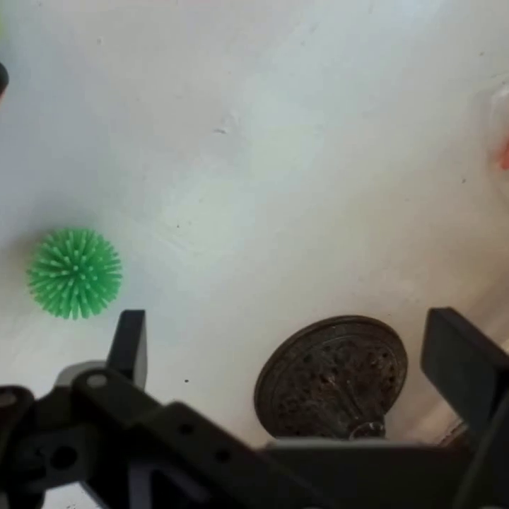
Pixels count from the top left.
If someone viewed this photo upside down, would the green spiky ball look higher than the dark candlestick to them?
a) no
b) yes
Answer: a)
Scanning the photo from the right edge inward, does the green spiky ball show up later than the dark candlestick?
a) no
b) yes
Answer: b)
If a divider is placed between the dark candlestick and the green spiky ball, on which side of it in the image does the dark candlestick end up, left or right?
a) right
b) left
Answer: a)
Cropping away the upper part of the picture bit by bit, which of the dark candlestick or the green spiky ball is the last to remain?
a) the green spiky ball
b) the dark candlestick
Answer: b)
